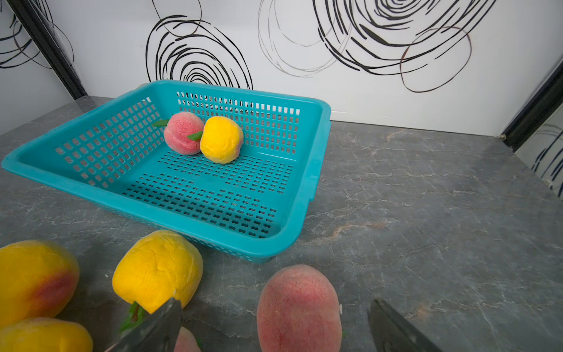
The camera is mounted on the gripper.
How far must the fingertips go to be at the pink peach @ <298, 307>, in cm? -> 7.5cm in a straight line.
